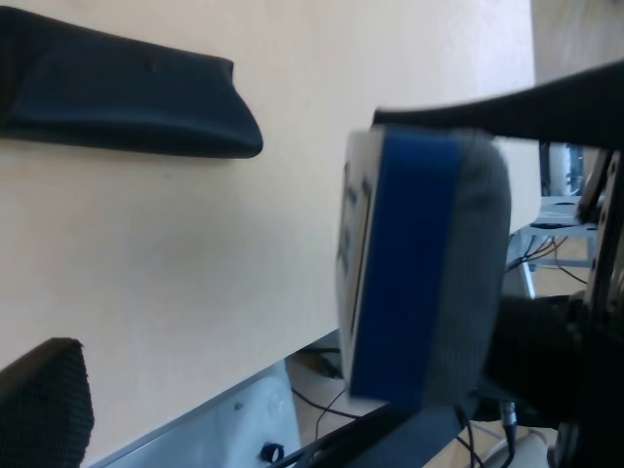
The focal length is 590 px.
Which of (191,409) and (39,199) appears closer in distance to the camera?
(39,199)

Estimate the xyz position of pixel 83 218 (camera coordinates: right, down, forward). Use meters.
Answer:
(-0.142, -0.010, 0.368)

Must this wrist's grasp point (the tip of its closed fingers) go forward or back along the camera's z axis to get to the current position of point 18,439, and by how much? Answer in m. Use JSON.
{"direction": "back", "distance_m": 0.026}

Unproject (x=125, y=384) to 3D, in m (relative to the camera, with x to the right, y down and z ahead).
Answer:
(-0.124, 0.097, 0.391)

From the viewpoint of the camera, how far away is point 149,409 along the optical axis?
40.4cm

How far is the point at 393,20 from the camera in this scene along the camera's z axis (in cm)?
59.1

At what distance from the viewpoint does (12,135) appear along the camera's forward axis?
32.5 cm

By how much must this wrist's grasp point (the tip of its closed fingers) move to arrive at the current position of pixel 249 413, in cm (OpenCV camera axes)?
(-7.7, 17.1, 54.3)

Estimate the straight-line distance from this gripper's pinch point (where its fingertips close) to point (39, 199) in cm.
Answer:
28.5

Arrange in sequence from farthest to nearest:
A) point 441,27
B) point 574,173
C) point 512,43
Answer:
point 574,173 > point 512,43 > point 441,27

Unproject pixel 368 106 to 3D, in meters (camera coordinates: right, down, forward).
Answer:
(0.050, -0.122, 0.565)

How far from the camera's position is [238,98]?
41.8 cm

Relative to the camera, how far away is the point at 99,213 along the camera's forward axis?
0.375 meters

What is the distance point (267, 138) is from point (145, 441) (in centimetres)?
24.5

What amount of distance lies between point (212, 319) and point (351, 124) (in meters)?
0.226

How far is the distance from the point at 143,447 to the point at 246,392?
0.189 meters

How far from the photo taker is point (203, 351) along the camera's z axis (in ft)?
1.426

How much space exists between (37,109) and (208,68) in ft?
0.398

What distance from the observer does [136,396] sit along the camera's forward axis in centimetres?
39.7

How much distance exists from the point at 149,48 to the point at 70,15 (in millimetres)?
48

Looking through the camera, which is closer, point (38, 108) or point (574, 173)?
point (38, 108)

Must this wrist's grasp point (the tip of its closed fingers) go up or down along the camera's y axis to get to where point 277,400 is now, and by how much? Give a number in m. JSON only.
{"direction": "down", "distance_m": 0.165}

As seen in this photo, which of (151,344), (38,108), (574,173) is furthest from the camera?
(574,173)

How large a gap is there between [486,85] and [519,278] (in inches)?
37.97

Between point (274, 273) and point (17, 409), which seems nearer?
point (17, 409)

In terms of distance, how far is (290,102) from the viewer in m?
0.491

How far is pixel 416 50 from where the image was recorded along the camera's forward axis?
621mm
